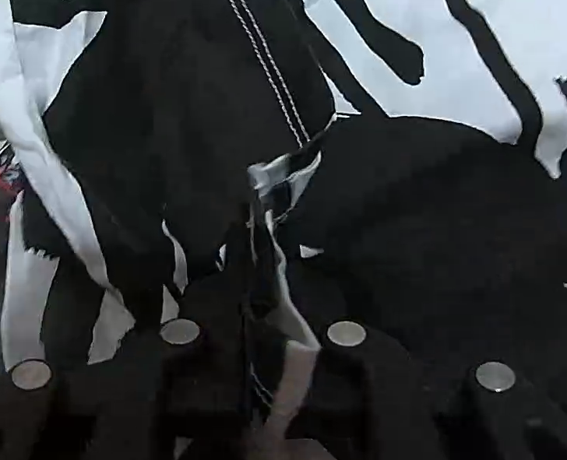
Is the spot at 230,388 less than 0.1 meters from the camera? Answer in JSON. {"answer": true}
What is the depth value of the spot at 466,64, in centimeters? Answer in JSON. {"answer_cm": 12.7}
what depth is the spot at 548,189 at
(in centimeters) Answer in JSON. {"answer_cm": 12.4}
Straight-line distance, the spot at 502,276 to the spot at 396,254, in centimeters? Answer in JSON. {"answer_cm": 2.9}
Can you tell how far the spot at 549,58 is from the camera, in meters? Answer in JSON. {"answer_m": 0.129}
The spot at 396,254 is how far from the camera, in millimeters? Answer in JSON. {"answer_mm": 112}
